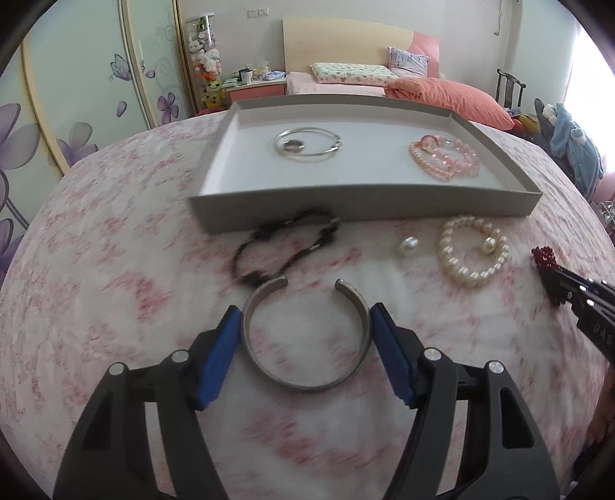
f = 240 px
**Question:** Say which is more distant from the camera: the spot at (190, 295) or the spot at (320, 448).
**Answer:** spot at (190, 295)

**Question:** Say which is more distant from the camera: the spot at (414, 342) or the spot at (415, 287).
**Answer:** spot at (415, 287)

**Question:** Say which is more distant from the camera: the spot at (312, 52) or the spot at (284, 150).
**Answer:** spot at (312, 52)

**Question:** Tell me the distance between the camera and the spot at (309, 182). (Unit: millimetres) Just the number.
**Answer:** 190

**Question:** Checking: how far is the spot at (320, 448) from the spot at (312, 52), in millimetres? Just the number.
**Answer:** 2252

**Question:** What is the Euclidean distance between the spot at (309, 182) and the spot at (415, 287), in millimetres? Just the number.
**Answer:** 117

